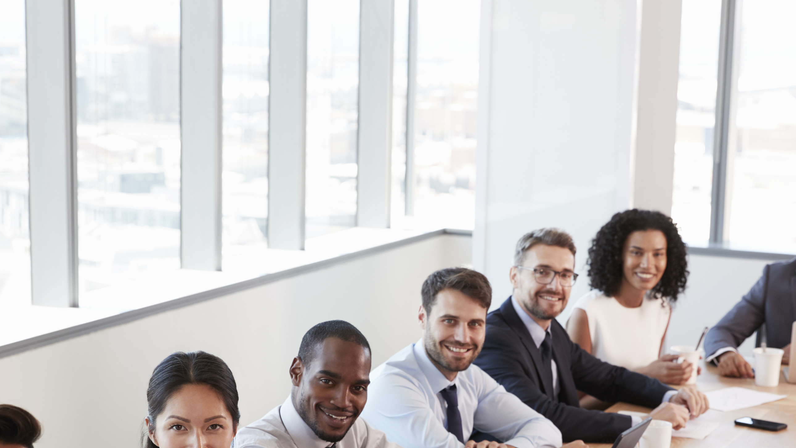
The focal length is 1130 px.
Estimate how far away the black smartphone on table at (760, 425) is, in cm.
359.0
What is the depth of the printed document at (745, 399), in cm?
400.0
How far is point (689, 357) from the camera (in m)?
4.148
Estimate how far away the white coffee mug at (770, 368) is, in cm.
419.5
